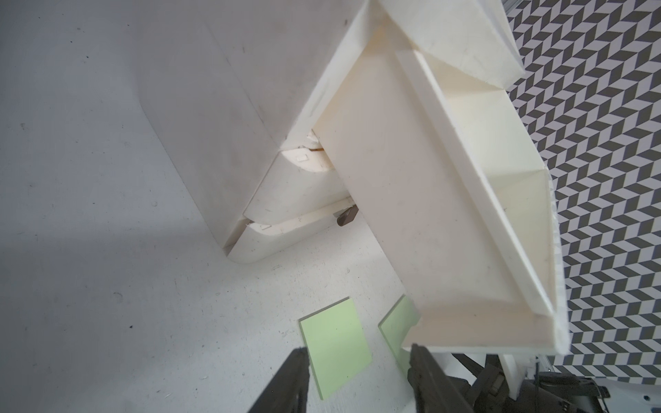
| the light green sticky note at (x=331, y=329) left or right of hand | left |
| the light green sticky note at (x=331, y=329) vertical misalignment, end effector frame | down 15cm |
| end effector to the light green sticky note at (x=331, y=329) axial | 13cm |
